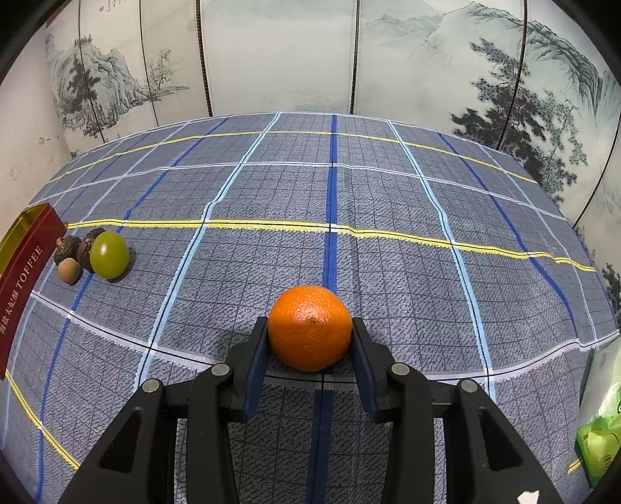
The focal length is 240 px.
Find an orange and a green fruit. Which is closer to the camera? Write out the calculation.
Orange: at (309, 322), depth ≈ 9.6 cm
Green fruit: at (108, 252), depth ≈ 13.0 cm
Compare the depths: 9.6 < 13.0
Closer to the camera: orange
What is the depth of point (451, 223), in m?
0.185
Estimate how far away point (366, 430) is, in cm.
9.0
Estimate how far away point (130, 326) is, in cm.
12.3
